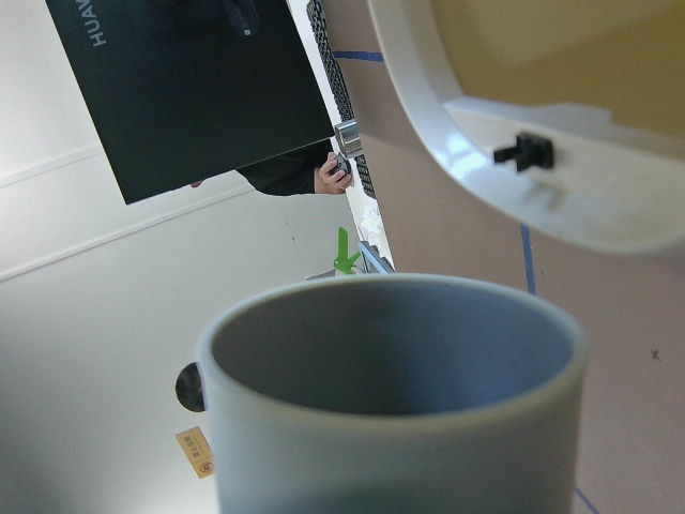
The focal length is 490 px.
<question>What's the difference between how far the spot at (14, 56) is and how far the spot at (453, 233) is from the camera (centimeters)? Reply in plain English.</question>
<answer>Measured from the camera, the spot at (14, 56) sits behind the spot at (453, 233) by 162.3 centimeters.</answer>
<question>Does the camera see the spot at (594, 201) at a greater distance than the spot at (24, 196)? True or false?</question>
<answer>False.</answer>
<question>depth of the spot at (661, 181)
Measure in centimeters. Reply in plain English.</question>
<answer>The distance from the camera to the spot at (661, 181) is 8.1 centimeters.</answer>
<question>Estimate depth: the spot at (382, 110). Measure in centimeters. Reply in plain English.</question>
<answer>The spot at (382, 110) appears at a camera distance of 60.4 centimeters.</answer>
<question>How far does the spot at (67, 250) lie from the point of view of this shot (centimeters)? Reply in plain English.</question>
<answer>Relative to the camera, the spot at (67, 250) sits at a depth of 250.9 centimeters.</answer>
